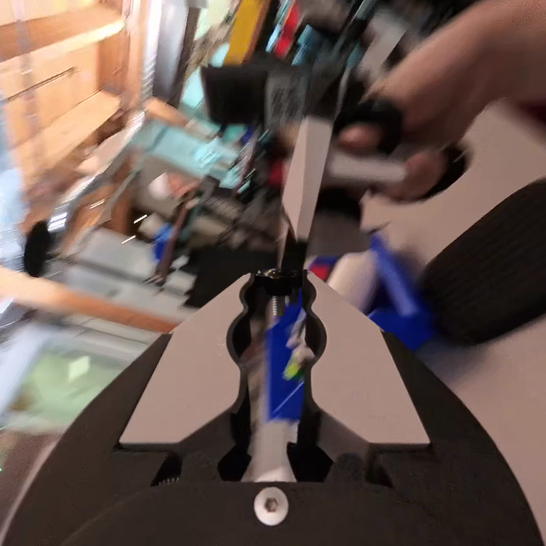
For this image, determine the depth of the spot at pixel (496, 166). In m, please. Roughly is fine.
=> 0.36 meters
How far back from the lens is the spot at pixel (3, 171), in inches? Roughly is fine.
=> 101 inches
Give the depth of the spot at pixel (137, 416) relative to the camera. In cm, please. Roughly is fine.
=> 7 centimeters
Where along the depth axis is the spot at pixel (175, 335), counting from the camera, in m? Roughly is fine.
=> 0.09 meters
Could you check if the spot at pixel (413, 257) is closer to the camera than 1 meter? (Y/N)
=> Y
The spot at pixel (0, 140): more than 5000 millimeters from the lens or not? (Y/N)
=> N
